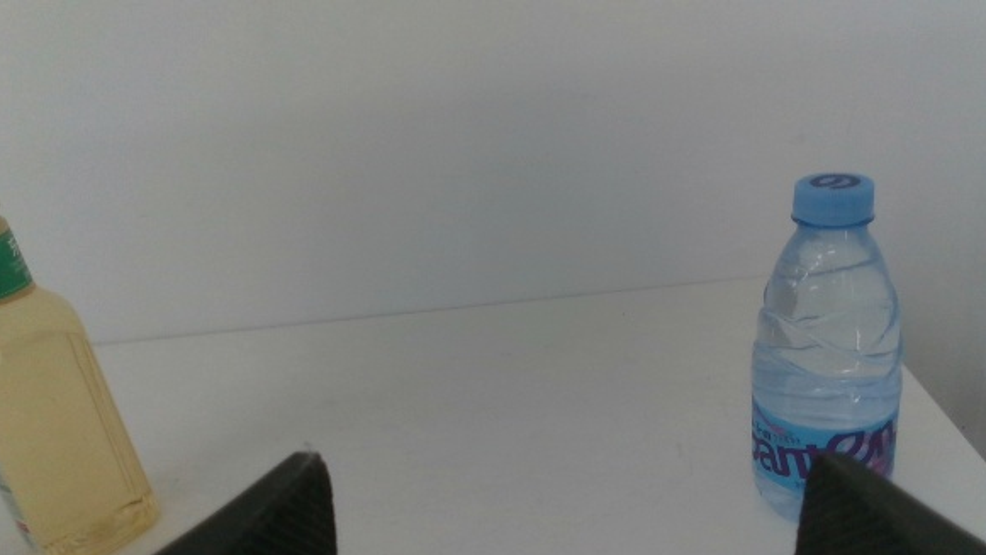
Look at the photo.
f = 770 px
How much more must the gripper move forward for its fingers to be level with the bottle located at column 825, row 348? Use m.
about 0.211 m
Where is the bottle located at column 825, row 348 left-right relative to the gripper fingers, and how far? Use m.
right by 0.125 m
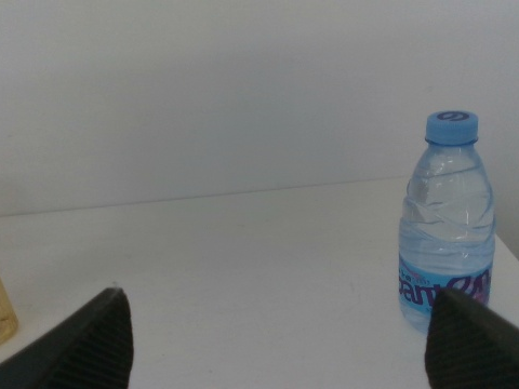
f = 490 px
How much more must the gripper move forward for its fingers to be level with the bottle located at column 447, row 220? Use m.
about 0.210 m
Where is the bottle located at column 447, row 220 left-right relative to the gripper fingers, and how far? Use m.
right by 0.126 m
